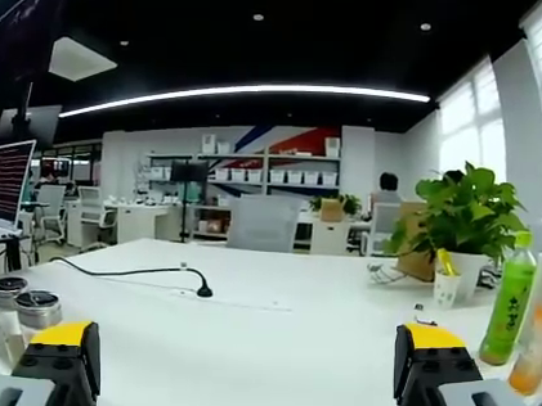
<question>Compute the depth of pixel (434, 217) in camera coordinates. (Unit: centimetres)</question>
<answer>59.8 cm.</answer>
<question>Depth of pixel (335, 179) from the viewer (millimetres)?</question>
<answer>5061 mm.</answer>
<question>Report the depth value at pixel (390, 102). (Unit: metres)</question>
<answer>4.278 m.</answer>
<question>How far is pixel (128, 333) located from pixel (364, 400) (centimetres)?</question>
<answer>37.1 cm.</answer>
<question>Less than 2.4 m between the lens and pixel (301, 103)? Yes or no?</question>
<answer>No.</answer>
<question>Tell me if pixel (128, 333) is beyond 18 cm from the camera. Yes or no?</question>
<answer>Yes.</answer>
